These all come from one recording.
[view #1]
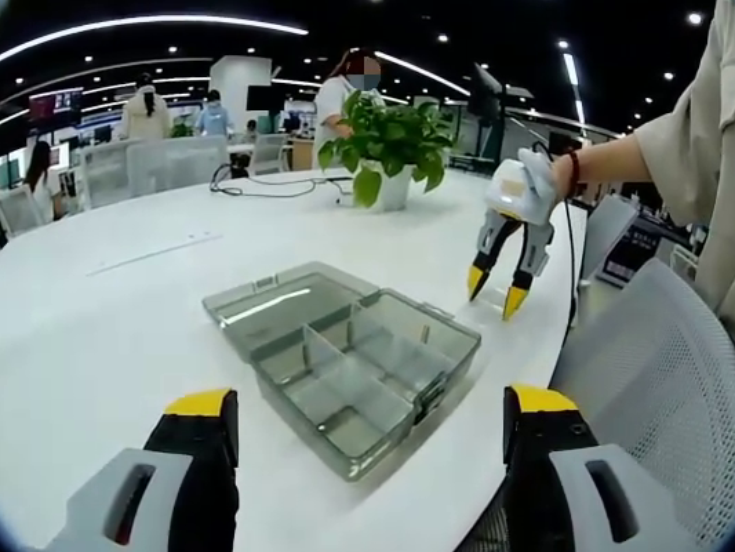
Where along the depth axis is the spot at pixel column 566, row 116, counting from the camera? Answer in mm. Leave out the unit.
4113
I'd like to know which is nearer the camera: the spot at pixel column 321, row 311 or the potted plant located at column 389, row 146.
spot at pixel column 321, row 311
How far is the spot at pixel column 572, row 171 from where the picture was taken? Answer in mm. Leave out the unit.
281
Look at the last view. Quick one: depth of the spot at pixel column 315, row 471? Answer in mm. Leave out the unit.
166
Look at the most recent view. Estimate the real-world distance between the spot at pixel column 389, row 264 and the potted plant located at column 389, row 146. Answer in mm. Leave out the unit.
341
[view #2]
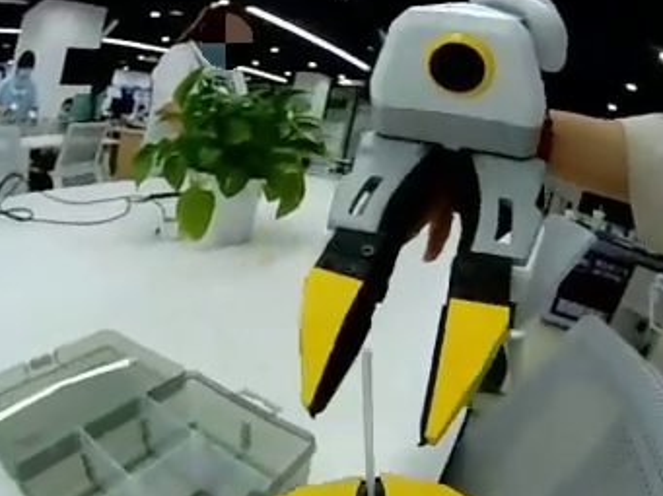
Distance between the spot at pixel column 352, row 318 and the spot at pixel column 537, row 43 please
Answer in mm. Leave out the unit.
142
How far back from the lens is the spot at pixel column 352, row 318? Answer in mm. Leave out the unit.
139
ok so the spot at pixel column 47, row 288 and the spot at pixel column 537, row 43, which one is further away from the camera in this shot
spot at pixel column 47, row 288
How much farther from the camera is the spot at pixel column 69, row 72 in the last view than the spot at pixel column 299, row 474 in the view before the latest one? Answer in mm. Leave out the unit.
2799
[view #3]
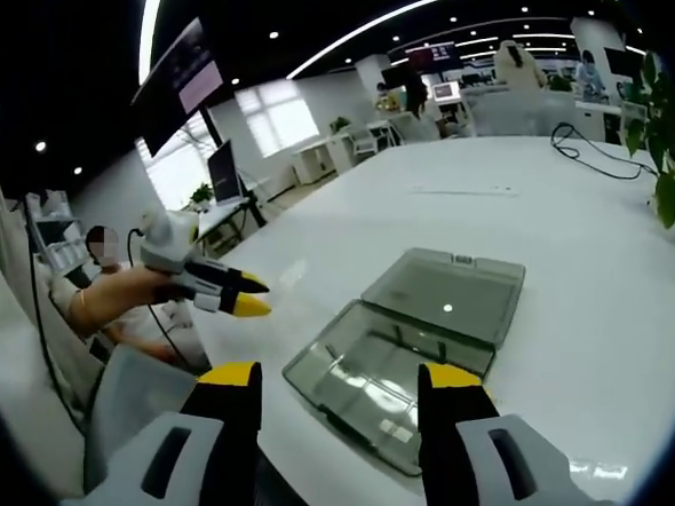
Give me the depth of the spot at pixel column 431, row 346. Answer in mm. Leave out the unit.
208
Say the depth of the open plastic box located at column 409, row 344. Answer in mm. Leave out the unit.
234
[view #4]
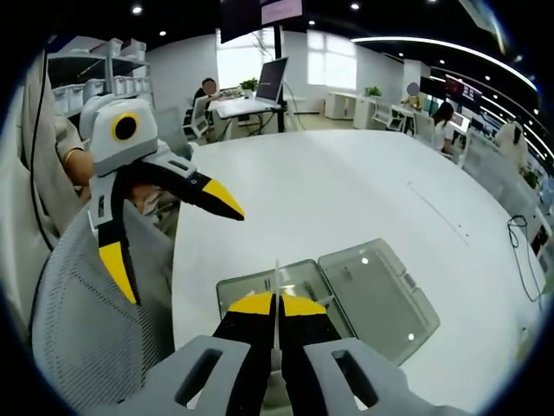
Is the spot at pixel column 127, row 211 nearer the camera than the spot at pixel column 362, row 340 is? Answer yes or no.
No.
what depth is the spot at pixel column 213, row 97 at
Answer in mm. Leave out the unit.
2578
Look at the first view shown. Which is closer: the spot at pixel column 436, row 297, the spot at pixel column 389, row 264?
spot at pixel column 436, row 297
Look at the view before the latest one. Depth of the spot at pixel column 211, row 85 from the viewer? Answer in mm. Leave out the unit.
595
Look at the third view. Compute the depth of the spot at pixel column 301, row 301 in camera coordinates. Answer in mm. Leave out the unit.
379
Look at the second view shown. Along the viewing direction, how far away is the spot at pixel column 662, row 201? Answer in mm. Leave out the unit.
229
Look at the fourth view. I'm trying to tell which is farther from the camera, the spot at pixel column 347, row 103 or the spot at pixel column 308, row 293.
spot at pixel column 347, row 103
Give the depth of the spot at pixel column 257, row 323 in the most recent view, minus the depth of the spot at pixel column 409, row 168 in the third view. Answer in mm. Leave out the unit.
-692
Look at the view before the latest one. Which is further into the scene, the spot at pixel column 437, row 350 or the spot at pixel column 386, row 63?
spot at pixel column 386, row 63
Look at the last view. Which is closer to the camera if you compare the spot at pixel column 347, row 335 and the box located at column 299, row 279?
spot at pixel column 347, row 335
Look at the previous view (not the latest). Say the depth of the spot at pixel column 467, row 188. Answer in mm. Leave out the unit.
483
